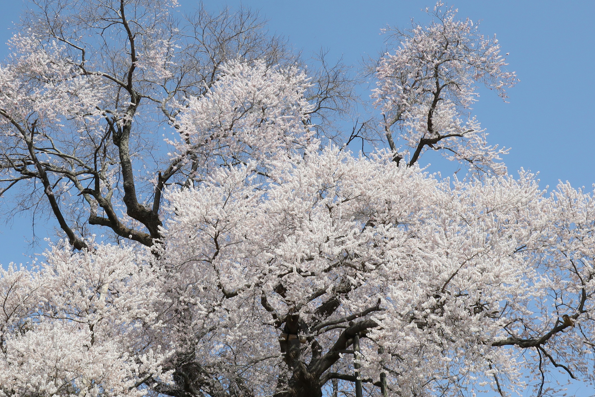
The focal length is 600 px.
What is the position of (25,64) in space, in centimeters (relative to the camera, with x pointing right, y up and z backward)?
(-657, 324, -1424)

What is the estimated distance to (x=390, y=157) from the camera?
12.7m

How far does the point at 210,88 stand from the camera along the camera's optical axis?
1547cm

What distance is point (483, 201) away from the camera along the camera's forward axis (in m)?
11.3

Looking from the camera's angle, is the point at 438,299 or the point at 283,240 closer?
the point at 438,299

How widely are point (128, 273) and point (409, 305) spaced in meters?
5.30

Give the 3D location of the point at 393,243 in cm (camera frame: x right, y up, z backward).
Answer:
(161, -77, -1024)

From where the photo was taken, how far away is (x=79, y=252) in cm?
1170

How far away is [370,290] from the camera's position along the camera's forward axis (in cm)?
1137

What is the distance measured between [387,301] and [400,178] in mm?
3541

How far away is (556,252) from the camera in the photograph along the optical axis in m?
10.7

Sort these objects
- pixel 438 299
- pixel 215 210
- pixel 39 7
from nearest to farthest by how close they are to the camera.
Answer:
pixel 438 299, pixel 215 210, pixel 39 7

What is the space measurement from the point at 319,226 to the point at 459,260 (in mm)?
2332

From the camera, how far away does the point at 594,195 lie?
1103 cm

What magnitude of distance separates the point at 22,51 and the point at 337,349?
417 inches

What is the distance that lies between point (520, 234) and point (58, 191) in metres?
11.0

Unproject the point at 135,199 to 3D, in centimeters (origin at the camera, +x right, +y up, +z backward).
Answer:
(-385, -3, -1408)

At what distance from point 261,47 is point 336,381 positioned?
919 cm

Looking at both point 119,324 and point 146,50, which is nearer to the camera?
point 119,324

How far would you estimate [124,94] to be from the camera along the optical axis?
15509 mm

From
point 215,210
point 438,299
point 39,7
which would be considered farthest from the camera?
point 39,7

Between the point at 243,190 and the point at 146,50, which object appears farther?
the point at 146,50

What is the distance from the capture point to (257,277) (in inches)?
394
